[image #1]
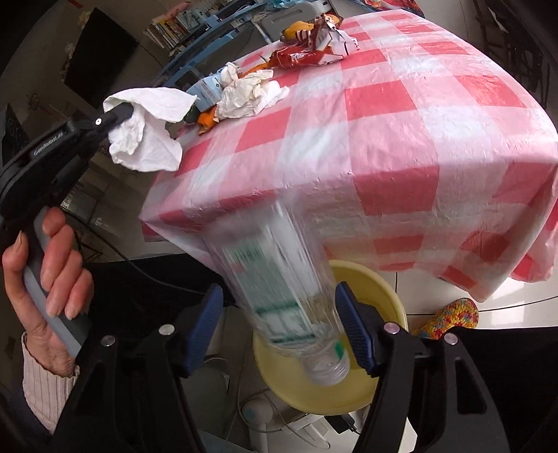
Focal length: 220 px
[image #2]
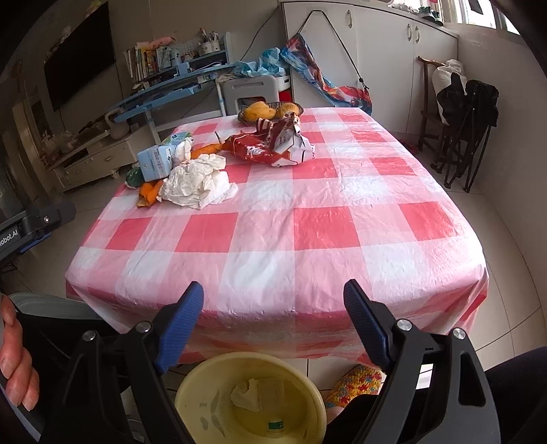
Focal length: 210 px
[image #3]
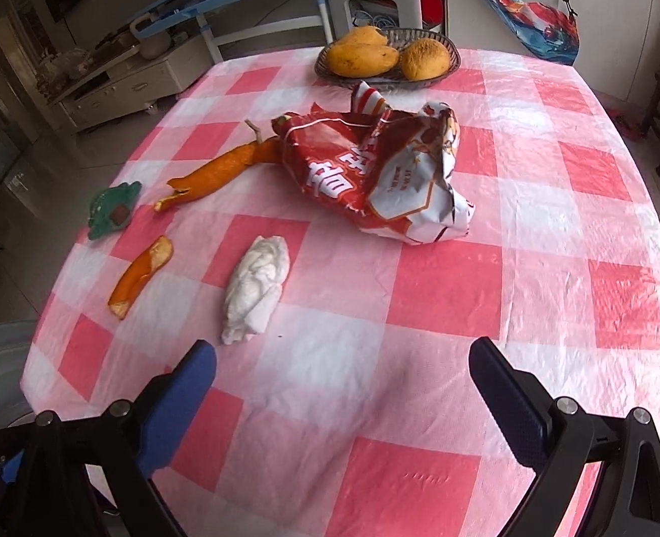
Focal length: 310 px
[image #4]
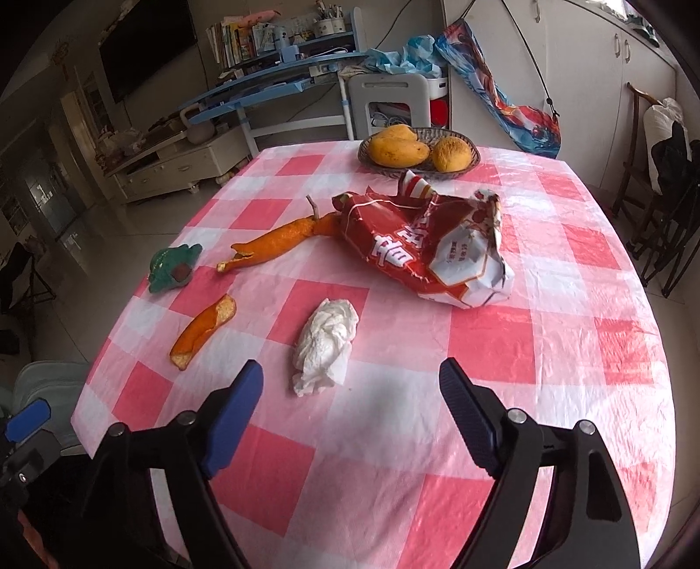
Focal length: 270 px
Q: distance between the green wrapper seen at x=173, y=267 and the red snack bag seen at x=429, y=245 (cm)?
20.9 centimeters.

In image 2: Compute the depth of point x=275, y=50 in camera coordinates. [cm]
83.6 centimeters.

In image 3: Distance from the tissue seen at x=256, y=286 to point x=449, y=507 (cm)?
13.6 centimeters.

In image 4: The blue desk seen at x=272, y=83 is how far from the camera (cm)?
73.5 centimeters.

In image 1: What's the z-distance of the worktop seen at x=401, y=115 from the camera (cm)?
11.6 centimeters.

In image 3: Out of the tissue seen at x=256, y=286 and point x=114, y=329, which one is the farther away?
Point x=114, y=329.

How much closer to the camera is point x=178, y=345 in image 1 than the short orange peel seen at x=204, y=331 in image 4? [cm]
10.1 centimeters.

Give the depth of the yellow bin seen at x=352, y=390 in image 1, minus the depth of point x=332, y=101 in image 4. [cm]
-89.1 centimeters.

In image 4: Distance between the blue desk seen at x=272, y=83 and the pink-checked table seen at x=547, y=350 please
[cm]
108.8 centimeters.

